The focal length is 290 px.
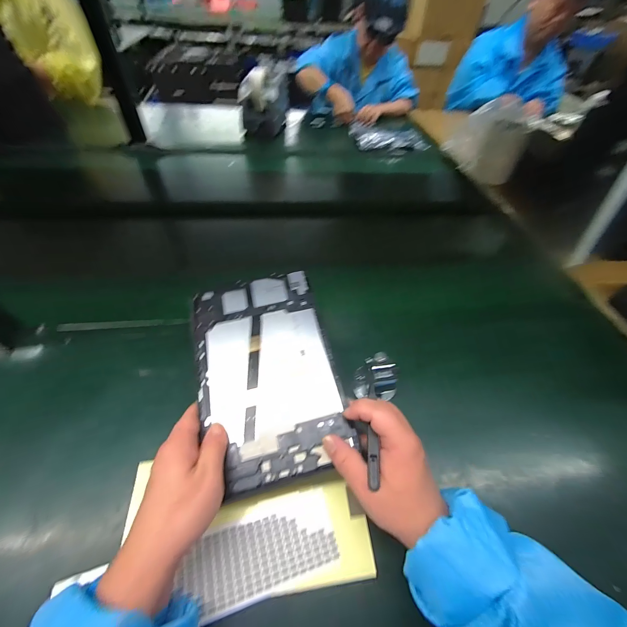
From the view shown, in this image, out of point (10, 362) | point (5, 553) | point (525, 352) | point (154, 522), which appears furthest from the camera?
point (525, 352)

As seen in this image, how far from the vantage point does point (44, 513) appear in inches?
11.20

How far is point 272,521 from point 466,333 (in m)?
0.75

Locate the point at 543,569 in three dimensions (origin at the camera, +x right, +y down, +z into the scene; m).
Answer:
(0.178, 0.199, 0.224)

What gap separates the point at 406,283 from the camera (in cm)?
95.0

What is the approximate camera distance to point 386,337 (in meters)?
1.00

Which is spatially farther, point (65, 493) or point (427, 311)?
point (427, 311)

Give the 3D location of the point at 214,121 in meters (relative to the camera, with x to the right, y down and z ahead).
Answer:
(-0.331, -0.640, 0.963)

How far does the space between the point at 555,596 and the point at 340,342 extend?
0.84 metres

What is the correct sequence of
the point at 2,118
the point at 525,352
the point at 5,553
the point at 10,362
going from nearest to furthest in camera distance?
the point at 5,553 < the point at 10,362 < the point at 525,352 < the point at 2,118

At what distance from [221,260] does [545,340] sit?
90.0 cm

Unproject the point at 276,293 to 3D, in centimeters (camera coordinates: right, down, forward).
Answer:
(-4.8, -2.7, 37.6)

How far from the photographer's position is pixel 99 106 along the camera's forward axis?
103.8 cm

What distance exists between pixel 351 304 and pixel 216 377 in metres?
0.76

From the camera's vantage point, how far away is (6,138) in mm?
803

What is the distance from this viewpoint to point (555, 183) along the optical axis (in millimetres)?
578

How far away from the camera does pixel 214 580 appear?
25.9cm

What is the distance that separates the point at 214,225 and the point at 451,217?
0.71 metres

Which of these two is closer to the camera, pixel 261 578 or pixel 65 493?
pixel 261 578

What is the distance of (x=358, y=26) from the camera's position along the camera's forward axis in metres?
0.98

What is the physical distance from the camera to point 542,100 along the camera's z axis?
104.4 cm

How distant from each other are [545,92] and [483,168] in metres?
0.63
